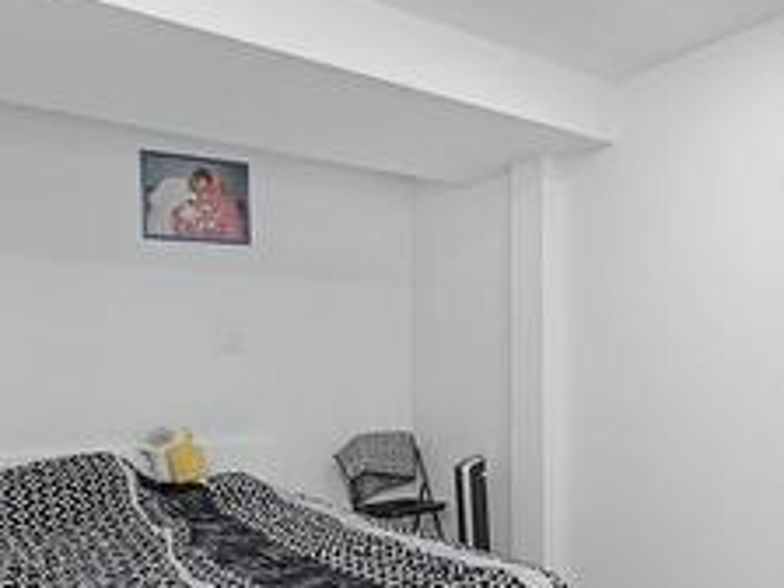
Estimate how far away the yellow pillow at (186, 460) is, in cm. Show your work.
Edge pixels: (186, 431), (186, 484)
Actual span ≈ 25.1 cm
Span in pixels = 484 − 431 = 53 px
Focal length ≈ 790 px
Distance from the camera = focal length × actual span / span in pixels = 790 × 25.1 / 53 = 374.1 cm
